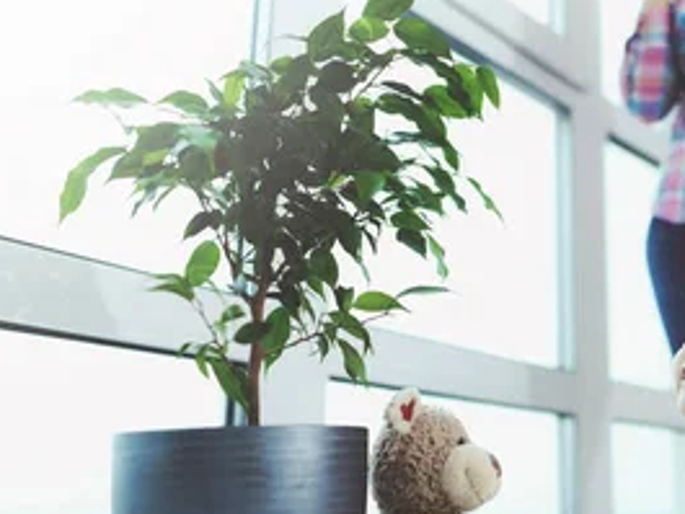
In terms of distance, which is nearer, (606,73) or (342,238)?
(342,238)

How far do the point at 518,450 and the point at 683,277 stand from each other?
14.7 inches

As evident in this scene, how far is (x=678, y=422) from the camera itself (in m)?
2.09

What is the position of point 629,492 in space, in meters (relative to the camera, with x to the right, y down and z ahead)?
(0.56, 0.46, 2.03)

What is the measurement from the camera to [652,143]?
2141mm

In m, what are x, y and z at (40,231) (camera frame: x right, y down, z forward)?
(-0.29, -0.03, 1.07)

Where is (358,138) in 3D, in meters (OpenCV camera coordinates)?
(0.01, -0.09, 0.77)

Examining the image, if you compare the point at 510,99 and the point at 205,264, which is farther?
the point at 510,99

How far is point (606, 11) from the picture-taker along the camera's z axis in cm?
214

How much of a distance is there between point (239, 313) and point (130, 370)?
0.34 m

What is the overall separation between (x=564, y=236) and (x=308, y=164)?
44.4 inches

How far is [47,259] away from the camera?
101 cm

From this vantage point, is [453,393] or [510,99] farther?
[510,99]

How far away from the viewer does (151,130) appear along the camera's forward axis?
76 cm

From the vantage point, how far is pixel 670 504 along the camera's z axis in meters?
2.20

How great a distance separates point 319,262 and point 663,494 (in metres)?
1.60

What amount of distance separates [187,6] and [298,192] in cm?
53

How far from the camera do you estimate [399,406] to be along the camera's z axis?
81 cm

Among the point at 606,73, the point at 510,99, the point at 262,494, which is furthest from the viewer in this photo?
the point at 606,73

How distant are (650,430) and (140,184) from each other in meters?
1.59

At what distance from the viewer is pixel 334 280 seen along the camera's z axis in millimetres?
802

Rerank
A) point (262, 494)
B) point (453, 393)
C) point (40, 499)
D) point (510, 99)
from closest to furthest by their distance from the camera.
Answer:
point (262, 494) < point (40, 499) < point (453, 393) < point (510, 99)

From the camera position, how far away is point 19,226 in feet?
3.45
